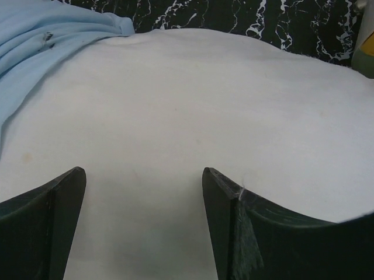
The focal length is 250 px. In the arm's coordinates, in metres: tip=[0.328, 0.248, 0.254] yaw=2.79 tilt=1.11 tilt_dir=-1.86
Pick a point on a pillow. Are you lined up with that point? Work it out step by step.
Pillow: pixel (199, 105)
Spot straight below the gripper: (147, 175)
Error right in the picture ≈ 0.036 m
Error up in the picture ≈ 0.052 m
Picture right, in the arm's axes = (cos(yaw), sin(yaw)) = (cos(2.79), sin(2.79)) = (-0.939, 0.344)
Picture up, in the arm's axes = (-sin(yaw), cos(yaw)) = (-0.344, -0.939)
Move = error right * picture right + error up * picture up = 0.036 * (-0.939, 0.344) + 0.052 * (-0.344, -0.939) = (-0.052, -0.036) m
New position = tip + move = (0.328, 0.248) + (-0.052, -0.036) = (0.276, 0.212) m
Distance to move = sqrt((-0.052)^2 + (-0.036)^2) = 0.063 m
Lined up (within 0.02 m)? 0.063 >= 0.02, so no
